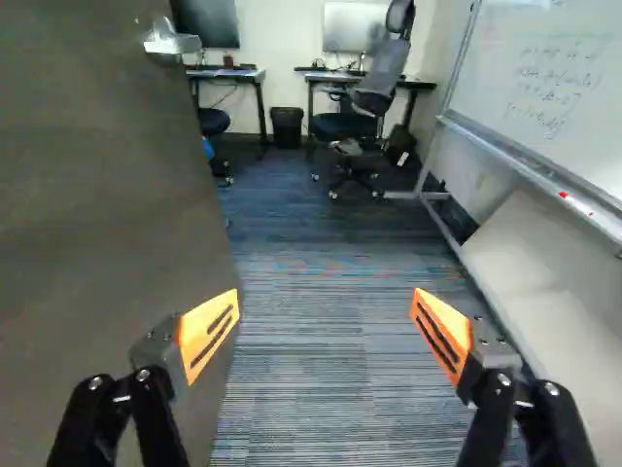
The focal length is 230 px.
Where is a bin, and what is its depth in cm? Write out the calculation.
Pixel: (286, 117)
Opposite edges: (273, 127), (300, 127)
Apparent span = 300 - 273 = 27 px
Real span ≈ 30.9 cm
Depth = focal length · real span / apparent span = 230 · 30.9 / 27 = 263.2 cm
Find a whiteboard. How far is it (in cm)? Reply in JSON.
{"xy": [538, 82], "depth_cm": 85.4}
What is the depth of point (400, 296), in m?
1.242
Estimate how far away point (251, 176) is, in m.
2.213
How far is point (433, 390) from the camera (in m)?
0.909
